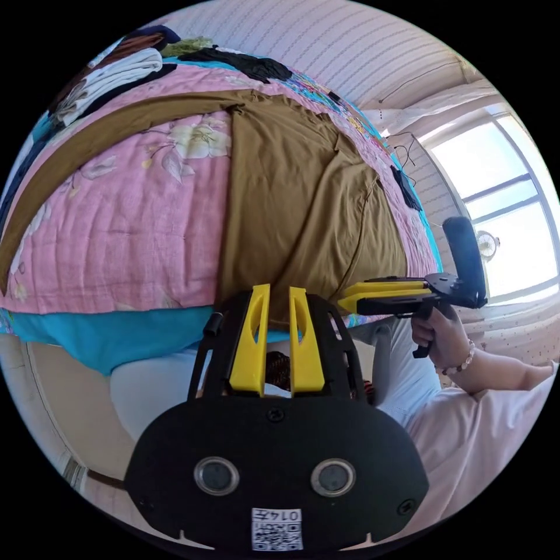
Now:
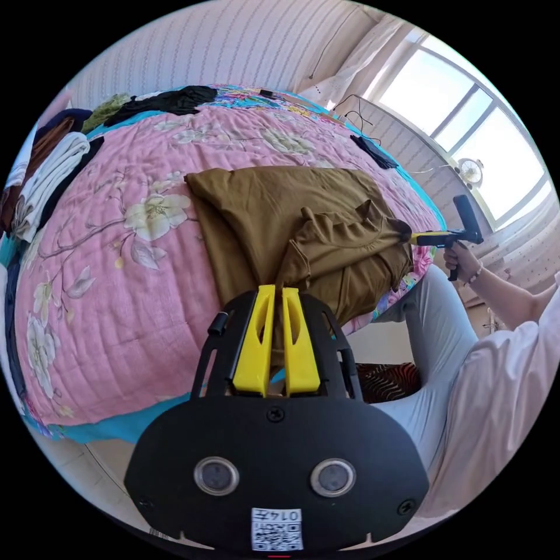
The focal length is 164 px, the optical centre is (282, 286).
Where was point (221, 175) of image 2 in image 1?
[268, 138]
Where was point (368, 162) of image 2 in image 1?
[397, 194]
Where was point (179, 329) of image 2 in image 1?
[175, 240]
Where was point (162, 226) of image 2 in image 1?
[201, 151]
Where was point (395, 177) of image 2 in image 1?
[415, 217]
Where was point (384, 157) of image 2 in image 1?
[413, 197]
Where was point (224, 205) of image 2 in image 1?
[264, 159]
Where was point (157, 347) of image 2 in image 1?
[144, 247]
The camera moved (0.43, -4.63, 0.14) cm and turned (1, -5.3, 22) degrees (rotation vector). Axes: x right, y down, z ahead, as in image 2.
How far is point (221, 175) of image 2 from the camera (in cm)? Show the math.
Match in image 1: (268, 138)
Lens distortion: too large to triangulate
Depth ≈ 20.3 cm
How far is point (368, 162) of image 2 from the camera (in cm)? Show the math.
Match in image 1: (397, 194)
Lens distortion: too large to triangulate
Depth ≈ 51.5 cm
